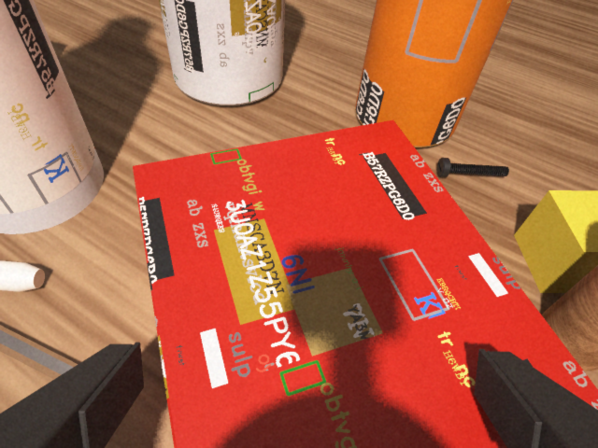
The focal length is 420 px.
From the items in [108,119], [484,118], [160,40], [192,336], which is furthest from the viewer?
[160,40]

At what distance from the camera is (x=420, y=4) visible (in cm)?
19.1

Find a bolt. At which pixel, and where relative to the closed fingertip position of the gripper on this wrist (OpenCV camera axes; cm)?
(469, 169), offset (9.4, -7.6, 10.6)

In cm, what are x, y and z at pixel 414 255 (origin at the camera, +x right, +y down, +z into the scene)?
(4.6, 1.3, 16.7)

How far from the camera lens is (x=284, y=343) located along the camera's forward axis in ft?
0.459

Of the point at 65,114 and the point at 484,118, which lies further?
the point at 484,118

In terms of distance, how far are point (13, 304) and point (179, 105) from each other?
15.1cm

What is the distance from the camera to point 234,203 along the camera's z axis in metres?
0.178

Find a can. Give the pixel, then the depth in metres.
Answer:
[426,63], 0.209 metres

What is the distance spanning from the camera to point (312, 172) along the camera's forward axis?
0.193m

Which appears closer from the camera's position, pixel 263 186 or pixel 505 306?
pixel 505 306

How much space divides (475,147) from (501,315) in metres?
0.141

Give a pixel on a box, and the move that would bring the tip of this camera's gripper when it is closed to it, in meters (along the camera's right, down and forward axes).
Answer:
(329, 298), offset (0.008, -0.018, 0.022)

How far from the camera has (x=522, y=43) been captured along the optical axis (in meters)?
0.350

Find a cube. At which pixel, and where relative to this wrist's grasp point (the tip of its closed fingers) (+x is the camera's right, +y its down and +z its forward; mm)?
[561,239], offset (112, -38, 52)

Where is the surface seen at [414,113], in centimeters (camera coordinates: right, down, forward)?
(6.4, -6.2, 23.2)

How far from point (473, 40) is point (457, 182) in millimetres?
76

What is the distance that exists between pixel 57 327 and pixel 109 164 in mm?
96

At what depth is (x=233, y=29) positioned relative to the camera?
0.227 metres

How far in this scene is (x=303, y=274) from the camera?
157 millimetres

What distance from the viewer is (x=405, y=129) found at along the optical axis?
0.790 ft
